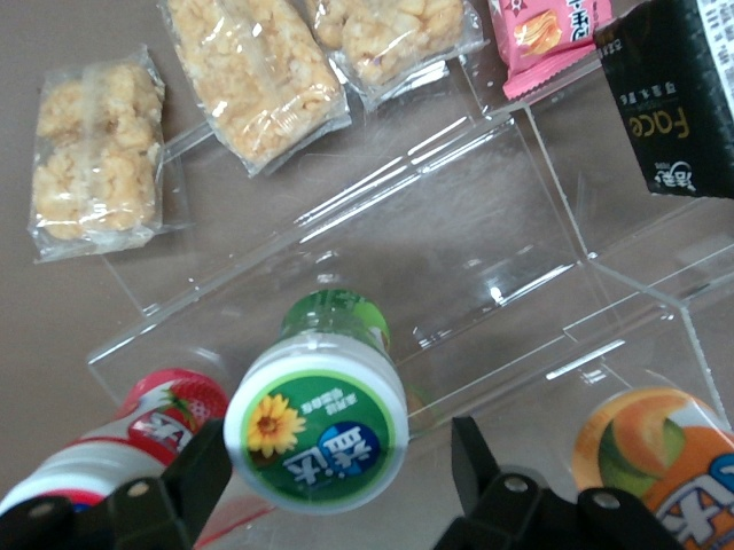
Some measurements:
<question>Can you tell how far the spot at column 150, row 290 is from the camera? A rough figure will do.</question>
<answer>30cm</answer>
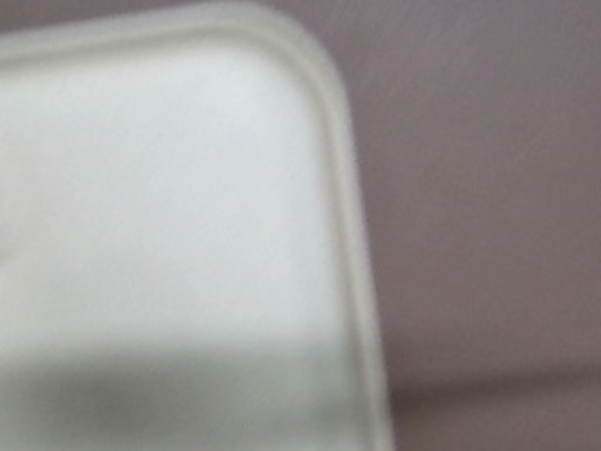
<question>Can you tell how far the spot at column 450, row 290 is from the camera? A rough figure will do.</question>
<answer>24cm</answer>
